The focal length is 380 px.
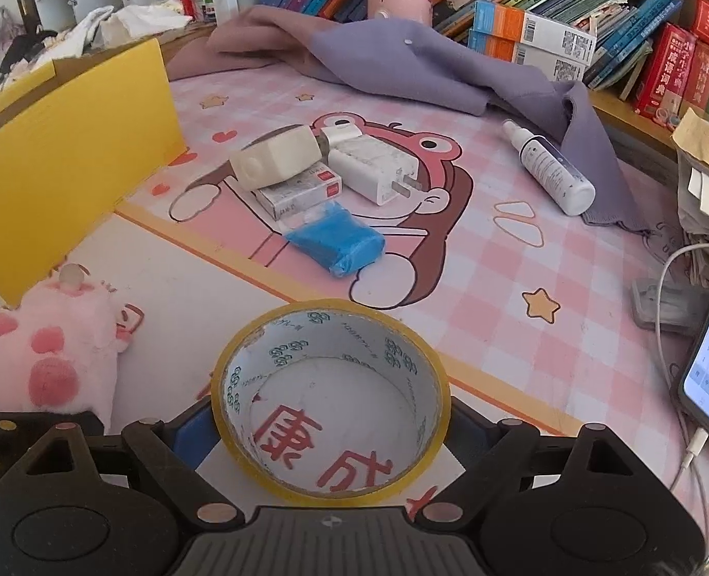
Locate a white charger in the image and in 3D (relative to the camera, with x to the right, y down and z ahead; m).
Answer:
(373,165), at (0.014, -0.084, 0.252)

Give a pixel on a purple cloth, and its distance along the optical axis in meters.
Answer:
(423, 66), 0.353 meters

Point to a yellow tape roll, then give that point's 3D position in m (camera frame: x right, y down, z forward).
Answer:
(331,400), at (-0.011, 0.053, 0.176)

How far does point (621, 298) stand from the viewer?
0.714 feet

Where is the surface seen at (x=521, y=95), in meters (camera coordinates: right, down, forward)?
(0.173, -0.198, 0.331)

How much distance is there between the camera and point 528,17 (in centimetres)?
32.1

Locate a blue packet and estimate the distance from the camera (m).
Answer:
(337,243), 0.216 m

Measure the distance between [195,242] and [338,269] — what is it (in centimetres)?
10.5

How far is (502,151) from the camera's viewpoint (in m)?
0.32

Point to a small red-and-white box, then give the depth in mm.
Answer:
[300, 192], 253 mm

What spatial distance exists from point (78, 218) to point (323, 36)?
313 mm

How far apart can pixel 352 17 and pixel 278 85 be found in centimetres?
21.2

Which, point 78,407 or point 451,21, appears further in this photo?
point 451,21

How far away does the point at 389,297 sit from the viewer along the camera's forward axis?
0.21m

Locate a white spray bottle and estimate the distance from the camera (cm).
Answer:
(550,167), 26.7 cm

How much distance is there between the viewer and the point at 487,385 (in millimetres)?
181

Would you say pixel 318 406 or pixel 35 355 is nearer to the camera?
pixel 35 355

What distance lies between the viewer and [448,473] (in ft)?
0.50

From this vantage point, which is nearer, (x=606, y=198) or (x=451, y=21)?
(x=606, y=198)

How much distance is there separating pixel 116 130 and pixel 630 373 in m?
0.40

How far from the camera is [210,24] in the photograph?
551 millimetres

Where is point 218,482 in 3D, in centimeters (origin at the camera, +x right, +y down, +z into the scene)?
(-6.0, 8.6, 14.7)

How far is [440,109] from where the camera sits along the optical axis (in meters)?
0.37
